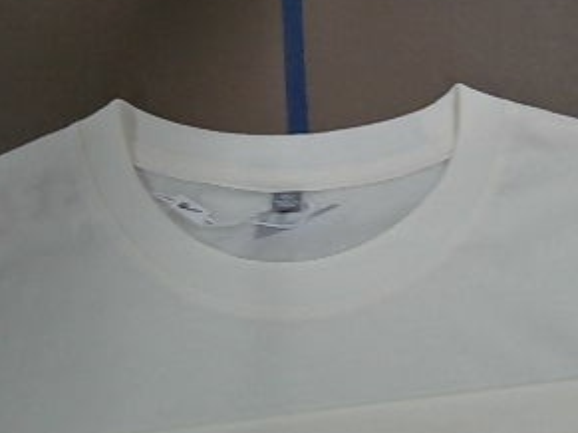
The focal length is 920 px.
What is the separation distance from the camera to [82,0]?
18.10 inches

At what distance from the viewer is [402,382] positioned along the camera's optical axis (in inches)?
16.24

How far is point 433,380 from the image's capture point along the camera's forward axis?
1.351ft

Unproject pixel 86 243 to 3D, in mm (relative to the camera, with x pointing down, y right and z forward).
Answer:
(12, -95, 435)

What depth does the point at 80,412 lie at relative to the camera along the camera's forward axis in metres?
0.420

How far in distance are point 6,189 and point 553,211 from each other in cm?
25.8

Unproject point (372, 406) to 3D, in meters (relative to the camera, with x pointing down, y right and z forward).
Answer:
(0.082, 0.037, 0.412)

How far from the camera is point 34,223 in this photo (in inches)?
17.29

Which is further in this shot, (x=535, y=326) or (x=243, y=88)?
(x=243, y=88)

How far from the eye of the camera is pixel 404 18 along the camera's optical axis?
0.445m

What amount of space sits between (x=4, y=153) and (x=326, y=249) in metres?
0.163

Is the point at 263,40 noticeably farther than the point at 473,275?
Yes

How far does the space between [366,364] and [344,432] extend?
0.099ft

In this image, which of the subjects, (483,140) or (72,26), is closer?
(483,140)

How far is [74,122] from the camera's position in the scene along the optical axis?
0.448 meters

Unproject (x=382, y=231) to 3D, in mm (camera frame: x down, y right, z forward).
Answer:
(7, 43, 426)

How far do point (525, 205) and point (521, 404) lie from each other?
8.8cm

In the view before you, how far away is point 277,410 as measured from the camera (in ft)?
1.358

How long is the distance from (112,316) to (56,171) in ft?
0.248

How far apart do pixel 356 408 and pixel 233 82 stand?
6.42 inches

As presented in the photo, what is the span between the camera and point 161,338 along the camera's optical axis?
1.390ft
